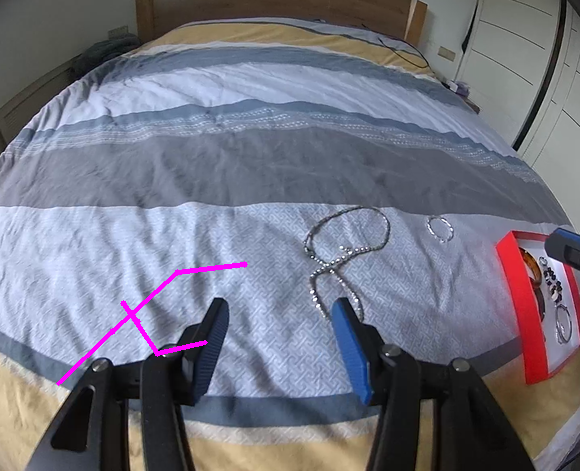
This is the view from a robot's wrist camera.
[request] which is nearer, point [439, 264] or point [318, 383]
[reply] Point [318, 383]
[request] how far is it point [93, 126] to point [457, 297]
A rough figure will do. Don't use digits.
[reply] Twenty-six inches
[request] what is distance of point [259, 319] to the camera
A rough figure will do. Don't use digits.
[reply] Seven inches
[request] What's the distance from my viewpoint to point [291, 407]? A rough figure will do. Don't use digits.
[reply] Six inches
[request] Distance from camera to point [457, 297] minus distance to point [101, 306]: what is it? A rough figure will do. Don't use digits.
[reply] Two inches
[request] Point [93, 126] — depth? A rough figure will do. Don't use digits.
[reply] Fourteen inches
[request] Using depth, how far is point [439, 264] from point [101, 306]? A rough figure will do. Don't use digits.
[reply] Thirteen inches
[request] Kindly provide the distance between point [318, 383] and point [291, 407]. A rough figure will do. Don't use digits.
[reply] One inch
